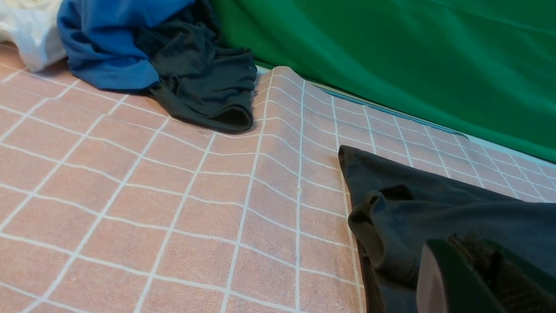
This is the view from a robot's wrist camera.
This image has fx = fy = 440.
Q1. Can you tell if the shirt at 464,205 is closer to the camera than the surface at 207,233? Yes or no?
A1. no

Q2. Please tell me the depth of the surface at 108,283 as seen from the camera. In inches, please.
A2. around 10.5 inches

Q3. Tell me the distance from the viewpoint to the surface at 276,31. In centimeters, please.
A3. around 63.0 centimeters

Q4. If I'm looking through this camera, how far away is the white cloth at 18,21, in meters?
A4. around 0.414 meters

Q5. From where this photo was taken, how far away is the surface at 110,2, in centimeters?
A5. around 44.4 centimeters

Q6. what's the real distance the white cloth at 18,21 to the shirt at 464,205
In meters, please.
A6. around 0.469 meters

